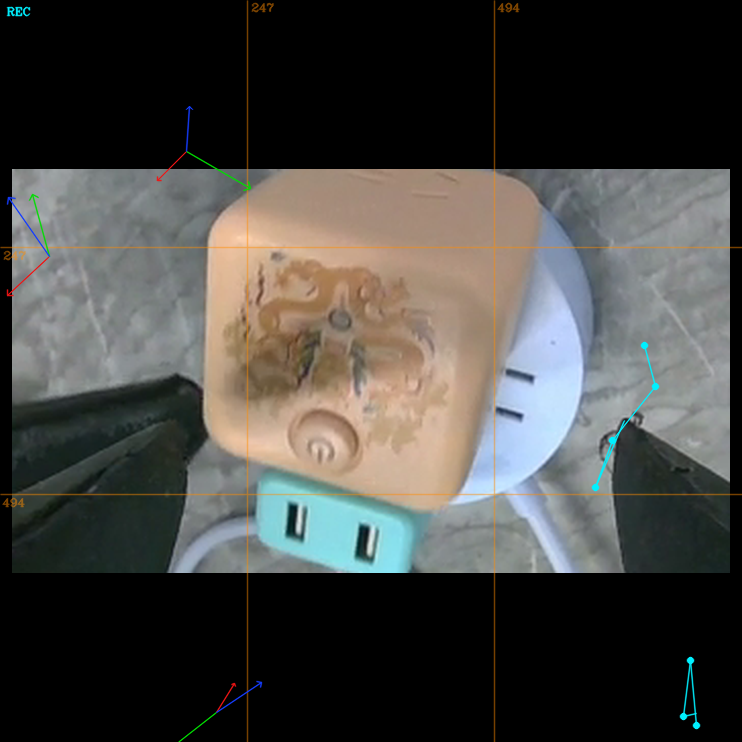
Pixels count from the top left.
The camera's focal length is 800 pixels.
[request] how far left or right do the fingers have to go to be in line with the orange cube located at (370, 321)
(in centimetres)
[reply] 0.4 left
